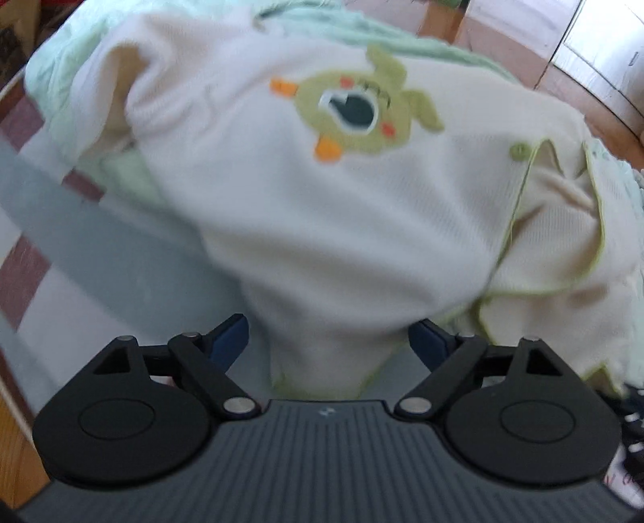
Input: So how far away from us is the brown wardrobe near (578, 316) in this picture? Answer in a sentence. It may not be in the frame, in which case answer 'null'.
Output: null
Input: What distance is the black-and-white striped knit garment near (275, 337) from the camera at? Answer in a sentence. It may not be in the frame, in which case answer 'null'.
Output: null
